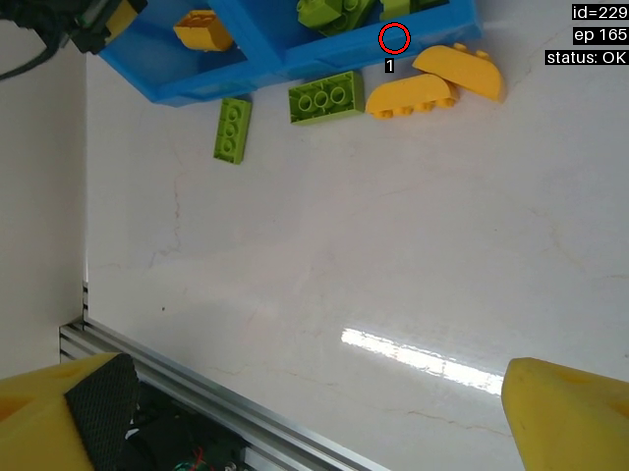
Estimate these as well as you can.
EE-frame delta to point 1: Right: 2.0 inches; up: 2.9 inches; forward: 8.7 inches
